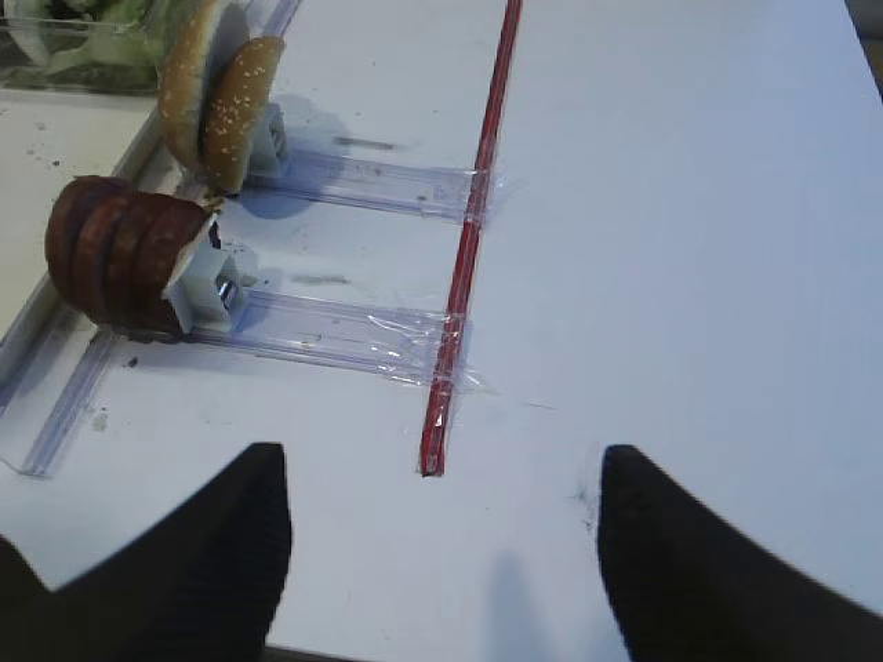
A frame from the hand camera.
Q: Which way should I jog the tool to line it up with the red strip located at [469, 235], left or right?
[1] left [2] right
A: [2]
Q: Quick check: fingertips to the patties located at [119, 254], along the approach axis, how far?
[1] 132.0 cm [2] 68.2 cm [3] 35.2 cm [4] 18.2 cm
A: [4]
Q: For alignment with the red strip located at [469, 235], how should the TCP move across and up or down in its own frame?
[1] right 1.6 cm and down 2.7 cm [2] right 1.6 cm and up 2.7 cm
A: [1]
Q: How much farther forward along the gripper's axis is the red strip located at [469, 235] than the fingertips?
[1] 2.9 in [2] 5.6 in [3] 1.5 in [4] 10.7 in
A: [4]
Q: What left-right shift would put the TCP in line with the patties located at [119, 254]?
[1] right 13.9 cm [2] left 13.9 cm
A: [2]
